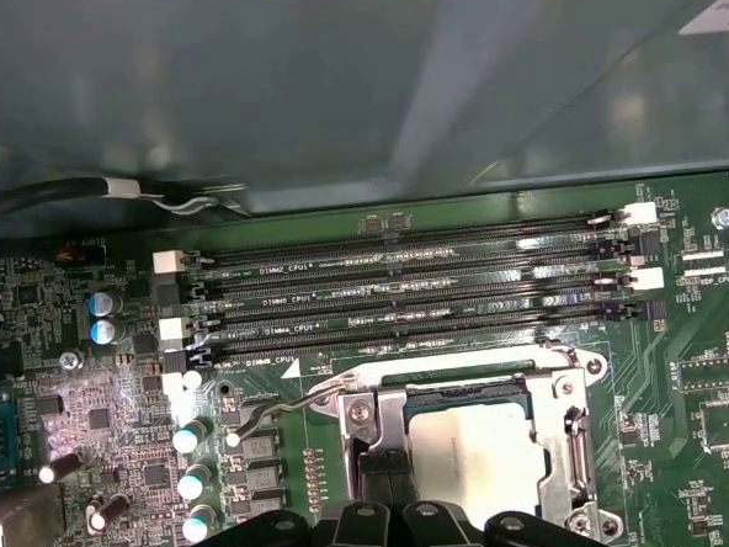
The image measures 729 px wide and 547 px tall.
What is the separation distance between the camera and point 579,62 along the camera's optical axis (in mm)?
76

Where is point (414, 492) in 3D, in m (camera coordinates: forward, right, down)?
(0.129, 0.013, 0.058)

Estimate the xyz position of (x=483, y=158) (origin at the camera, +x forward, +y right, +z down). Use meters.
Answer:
(0.129, 0.031, -0.030)

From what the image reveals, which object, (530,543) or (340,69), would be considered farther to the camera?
(530,543)

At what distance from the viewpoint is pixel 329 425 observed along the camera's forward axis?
0.537 feet

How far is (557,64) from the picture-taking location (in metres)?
0.076

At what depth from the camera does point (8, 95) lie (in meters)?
0.071

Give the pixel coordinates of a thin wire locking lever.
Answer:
(266,412)

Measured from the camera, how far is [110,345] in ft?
0.530

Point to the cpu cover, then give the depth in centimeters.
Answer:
(568,446), 16.1 centimeters

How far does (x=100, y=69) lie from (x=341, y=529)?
94 mm

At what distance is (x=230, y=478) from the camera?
0.528 feet

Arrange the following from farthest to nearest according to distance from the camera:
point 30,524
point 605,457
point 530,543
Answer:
point 605,457 → point 30,524 → point 530,543

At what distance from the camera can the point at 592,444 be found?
0.552 ft

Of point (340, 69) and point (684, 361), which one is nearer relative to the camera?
point (340, 69)

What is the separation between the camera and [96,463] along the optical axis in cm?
16.0

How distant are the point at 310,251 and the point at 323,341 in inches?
1.20

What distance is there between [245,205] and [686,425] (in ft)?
0.558

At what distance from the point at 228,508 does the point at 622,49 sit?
0.166 m
